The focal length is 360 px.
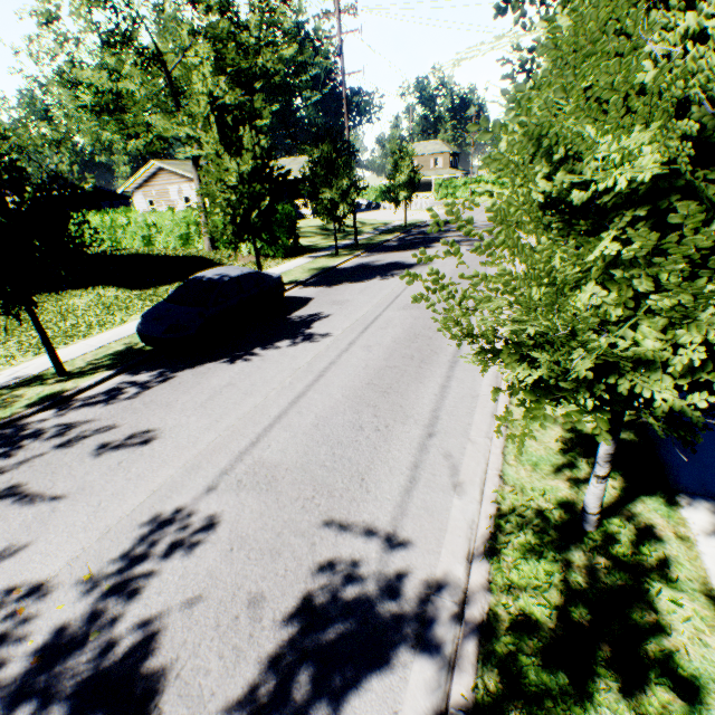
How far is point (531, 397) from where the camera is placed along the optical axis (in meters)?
3.03

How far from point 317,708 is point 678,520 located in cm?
420

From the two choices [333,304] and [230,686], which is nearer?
[230,686]

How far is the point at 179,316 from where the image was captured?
31.3ft

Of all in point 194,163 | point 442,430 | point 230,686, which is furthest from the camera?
point 194,163

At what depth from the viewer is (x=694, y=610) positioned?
319 cm

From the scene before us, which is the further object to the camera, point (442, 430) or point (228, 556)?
point (442, 430)

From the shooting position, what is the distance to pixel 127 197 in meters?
55.6

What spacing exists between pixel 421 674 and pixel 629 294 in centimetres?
340

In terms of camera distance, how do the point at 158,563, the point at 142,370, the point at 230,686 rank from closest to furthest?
the point at 230,686 < the point at 158,563 < the point at 142,370

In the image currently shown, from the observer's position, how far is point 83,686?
10.3 feet

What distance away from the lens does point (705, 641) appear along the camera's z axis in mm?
2990

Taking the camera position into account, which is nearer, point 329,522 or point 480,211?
point 329,522

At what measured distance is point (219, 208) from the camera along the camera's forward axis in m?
12.8

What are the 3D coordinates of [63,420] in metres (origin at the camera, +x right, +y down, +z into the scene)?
(-5.91, 1.27, 7.17)

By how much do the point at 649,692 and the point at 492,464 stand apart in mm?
2531

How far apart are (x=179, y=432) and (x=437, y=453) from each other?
4550 millimetres

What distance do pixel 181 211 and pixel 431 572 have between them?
26.1 meters

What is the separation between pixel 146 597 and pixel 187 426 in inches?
127

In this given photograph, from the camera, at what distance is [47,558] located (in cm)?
433

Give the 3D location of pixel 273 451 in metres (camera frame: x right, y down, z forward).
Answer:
(-1.36, 1.53, 5.78)

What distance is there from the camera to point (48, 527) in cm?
474

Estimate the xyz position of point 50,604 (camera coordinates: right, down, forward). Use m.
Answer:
(-3.27, 2.64, 3.81)
